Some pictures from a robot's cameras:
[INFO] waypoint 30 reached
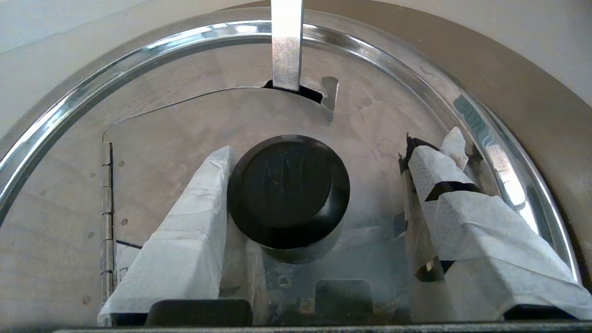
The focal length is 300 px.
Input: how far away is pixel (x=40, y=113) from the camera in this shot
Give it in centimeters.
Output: 11.1
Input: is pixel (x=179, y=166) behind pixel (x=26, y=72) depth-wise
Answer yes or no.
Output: No
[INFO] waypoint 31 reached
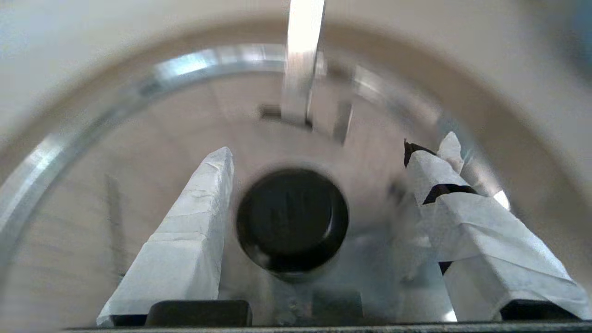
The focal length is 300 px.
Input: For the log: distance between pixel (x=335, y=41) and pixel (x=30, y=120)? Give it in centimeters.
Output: 18.2
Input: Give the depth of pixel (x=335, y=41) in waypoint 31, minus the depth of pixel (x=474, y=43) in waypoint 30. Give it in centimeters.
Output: 3.2
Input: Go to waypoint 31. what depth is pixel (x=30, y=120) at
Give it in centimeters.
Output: 16.9
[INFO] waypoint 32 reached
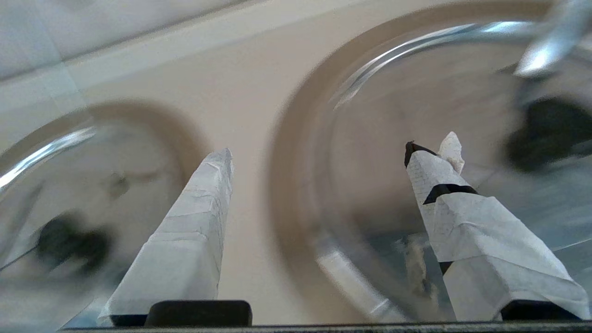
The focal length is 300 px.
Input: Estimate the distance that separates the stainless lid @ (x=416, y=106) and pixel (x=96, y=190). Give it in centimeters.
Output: 28.0
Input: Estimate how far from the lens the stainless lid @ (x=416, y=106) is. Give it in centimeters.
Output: 23.2
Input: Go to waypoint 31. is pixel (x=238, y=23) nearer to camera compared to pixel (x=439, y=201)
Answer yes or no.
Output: No
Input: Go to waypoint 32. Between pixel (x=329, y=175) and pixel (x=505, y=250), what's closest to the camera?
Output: pixel (x=505, y=250)
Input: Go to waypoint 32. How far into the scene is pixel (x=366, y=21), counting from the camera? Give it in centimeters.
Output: 28.3
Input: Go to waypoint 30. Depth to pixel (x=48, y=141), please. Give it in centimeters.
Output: 11.2
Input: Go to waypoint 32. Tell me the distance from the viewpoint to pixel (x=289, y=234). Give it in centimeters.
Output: 20.3
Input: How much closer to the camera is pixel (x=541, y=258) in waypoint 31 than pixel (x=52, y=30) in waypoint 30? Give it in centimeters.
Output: 12.4
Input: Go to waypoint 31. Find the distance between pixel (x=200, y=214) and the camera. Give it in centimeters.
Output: 8.3
